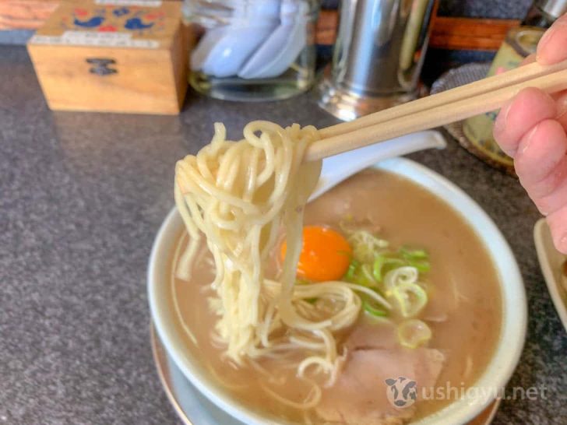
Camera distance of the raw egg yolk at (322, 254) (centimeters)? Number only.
43.1

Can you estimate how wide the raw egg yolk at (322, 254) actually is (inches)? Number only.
1.5

